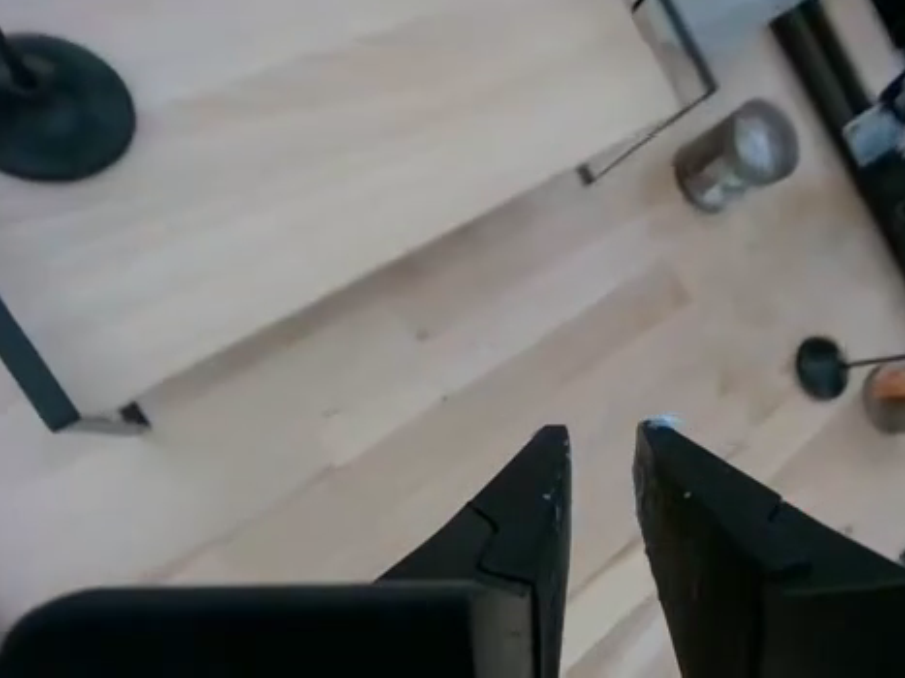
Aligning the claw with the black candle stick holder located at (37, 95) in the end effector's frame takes 23.0 centimetres to the left and 6.1 centimetres up.
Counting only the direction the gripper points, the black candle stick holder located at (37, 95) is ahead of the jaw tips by 19.3 centimetres.
